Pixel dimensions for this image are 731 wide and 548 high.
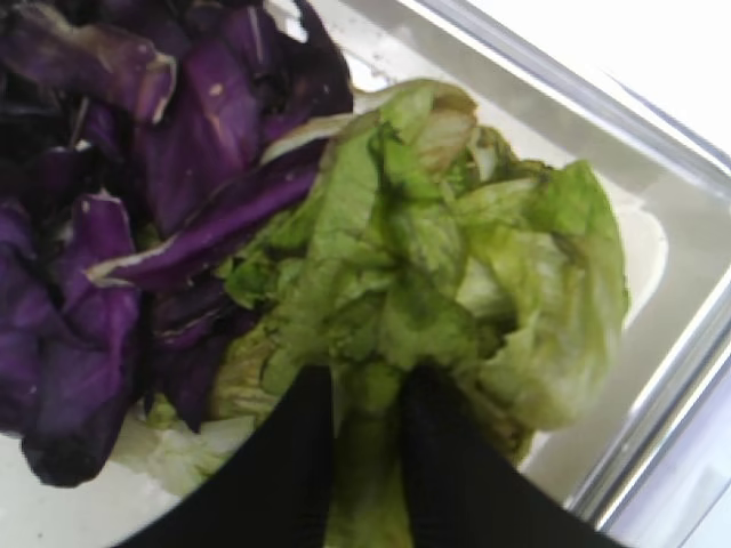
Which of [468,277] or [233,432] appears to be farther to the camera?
[233,432]

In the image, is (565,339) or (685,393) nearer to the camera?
(565,339)

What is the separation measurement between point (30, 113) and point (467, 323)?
0.102 metres

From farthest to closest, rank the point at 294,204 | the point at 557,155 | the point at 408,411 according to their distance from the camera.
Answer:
the point at 557,155, the point at 294,204, the point at 408,411

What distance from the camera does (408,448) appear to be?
84mm

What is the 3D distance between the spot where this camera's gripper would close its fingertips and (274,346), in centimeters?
2.9

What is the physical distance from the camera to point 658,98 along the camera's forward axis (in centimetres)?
14.3

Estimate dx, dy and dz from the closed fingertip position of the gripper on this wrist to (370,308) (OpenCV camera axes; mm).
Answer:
(1, -23, -9)

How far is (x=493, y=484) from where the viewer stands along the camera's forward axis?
2.71 inches

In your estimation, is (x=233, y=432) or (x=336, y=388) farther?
(x=233, y=432)

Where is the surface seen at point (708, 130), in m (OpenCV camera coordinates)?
(0.087, -0.032, 0.143)

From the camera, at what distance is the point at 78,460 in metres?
0.128

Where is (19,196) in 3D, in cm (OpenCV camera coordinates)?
(-7.8, -1.3, 12.5)

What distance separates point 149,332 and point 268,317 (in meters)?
0.029

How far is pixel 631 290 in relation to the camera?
14.6cm

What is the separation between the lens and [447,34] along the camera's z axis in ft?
0.453

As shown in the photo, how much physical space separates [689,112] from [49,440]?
174 millimetres

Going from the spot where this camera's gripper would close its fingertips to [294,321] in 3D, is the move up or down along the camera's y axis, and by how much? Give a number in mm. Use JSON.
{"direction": "up", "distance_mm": 19}

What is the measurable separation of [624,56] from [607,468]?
0.358 feet

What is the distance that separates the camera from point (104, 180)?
12.3 centimetres

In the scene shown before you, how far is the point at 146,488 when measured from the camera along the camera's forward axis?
6.10 inches

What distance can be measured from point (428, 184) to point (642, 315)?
0.077 m

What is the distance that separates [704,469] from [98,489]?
6.54 inches

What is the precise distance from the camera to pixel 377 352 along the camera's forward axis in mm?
108

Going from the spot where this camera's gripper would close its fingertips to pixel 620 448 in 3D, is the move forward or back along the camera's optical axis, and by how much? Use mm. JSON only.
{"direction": "forward", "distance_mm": 34}

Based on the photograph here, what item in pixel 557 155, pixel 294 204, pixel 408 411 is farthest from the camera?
pixel 557 155

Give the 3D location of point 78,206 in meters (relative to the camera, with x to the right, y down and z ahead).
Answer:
(-0.064, -0.011, 0.124)
